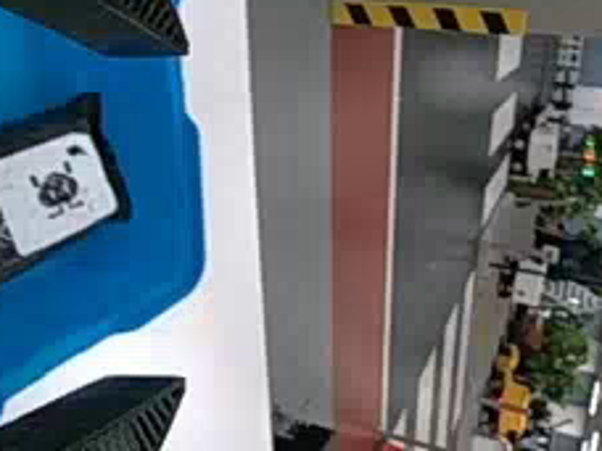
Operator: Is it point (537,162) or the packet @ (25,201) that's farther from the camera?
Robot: point (537,162)
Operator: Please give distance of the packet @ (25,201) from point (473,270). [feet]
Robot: 23.0 feet
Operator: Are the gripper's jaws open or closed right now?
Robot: Open
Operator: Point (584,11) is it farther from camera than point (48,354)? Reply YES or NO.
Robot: YES
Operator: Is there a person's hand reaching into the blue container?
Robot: No
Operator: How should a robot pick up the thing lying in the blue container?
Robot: Grip it gently by its sides
